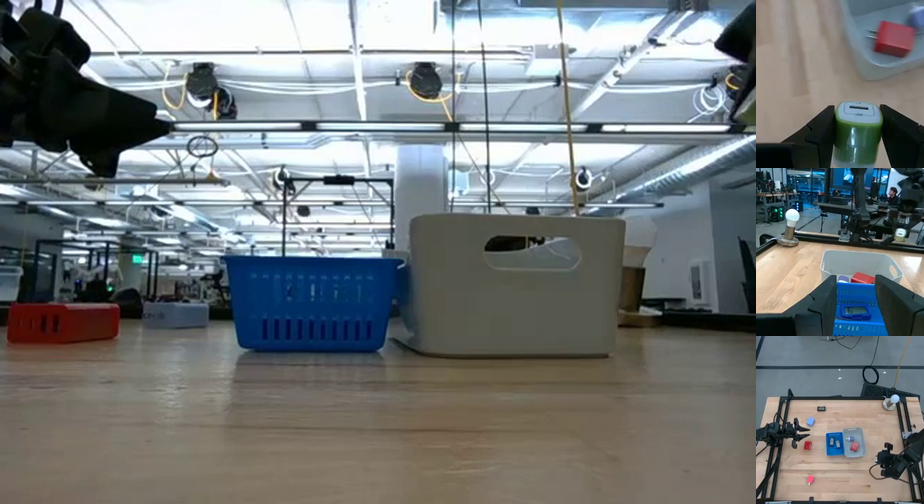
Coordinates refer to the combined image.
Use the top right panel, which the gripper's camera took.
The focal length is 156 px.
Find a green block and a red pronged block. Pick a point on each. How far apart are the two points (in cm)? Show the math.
Green block: at (858, 127), depth ≈ 8.2 cm
Red pronged block: at (893, 38), depth ≈ 23.6 cm
Gap in the image plane ≈ 11.7 cm
Depth gap = 23.6 - 8.2 = 15.4 cm
Distance = √(gap in the image plane² + depth gap²) = √(11.7² + 15.4²) = 19.3 cm
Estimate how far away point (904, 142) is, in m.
0.068
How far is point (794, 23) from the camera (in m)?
0.266
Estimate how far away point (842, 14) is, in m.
0.274
